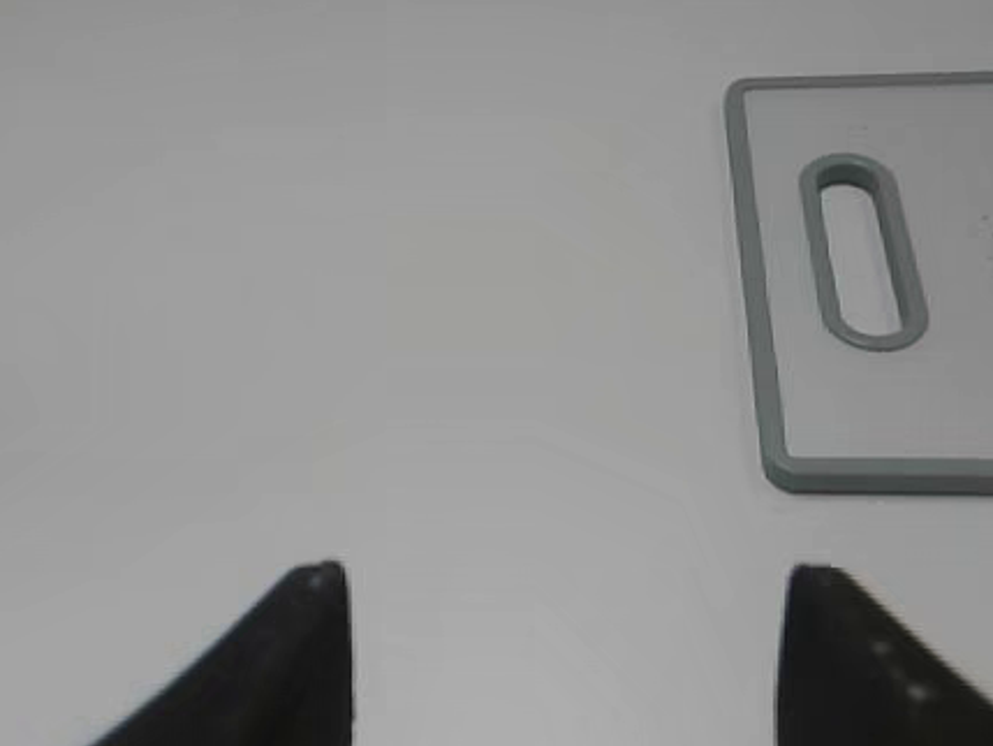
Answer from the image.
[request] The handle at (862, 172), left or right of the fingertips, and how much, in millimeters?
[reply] About 135 millimeters right, I think.
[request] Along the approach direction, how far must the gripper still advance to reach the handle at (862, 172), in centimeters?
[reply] About 39.2 centimeters.
